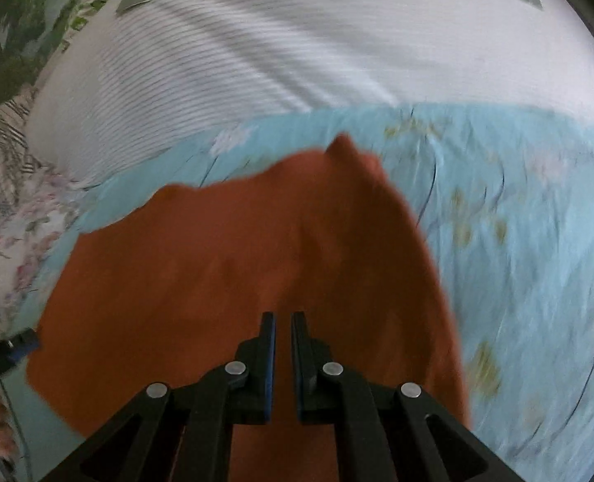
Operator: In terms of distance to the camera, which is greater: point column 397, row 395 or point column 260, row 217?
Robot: Looks like point column 260, row 217.
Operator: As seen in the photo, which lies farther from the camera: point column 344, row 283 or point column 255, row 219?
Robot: Point column 255, row 219 is the more distant one.
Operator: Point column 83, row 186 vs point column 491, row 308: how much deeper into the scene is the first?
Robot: The gap is 35.3 centimetres.
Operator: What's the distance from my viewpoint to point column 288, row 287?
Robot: Looks like 16.6 centimetres.
